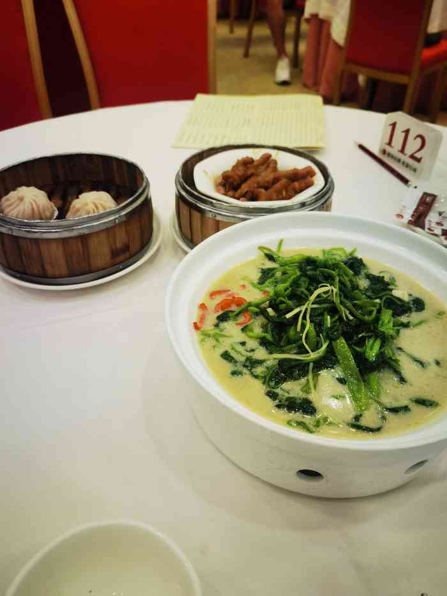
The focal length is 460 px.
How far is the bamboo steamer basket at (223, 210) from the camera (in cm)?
53.5
